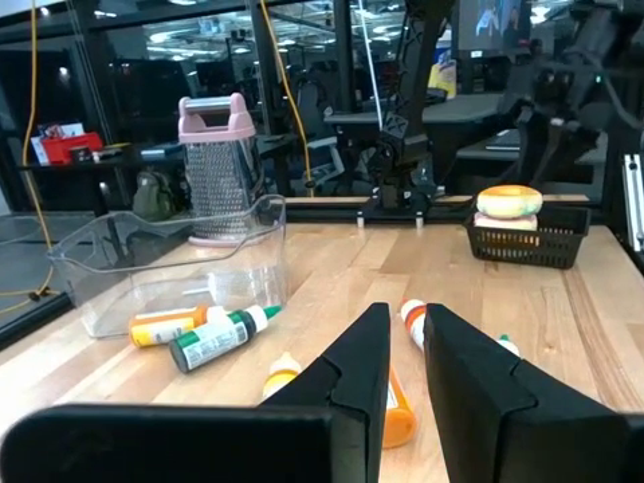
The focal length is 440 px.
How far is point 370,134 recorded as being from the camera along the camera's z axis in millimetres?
1169

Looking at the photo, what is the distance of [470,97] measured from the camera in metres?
1.324

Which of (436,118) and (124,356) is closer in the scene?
(124,356)

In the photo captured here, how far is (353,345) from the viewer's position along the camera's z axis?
7.9 cm

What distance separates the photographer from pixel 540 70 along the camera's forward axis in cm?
44.8

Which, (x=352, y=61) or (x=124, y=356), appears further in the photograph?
(x=352, y=61)

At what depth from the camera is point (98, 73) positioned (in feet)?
12.781

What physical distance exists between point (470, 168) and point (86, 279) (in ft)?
2.649

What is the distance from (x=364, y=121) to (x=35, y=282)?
2.722m

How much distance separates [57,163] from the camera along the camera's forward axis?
251.8cm

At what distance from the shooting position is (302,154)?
2.610m

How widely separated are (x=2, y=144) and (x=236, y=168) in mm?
4476

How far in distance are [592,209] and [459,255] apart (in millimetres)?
260

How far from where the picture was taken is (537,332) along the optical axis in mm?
418

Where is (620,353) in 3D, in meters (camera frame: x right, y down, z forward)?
(0.274, 0.103, 0.370)

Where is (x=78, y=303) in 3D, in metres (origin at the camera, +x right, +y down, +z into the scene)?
(-0.264, 0.068, 0.498)

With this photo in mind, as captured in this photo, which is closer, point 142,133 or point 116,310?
point 116,310

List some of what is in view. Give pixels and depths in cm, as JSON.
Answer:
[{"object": "doughnut", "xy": [510, 201], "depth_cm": 54.1}, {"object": "basket", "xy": [527, 244], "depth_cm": 54.1}]
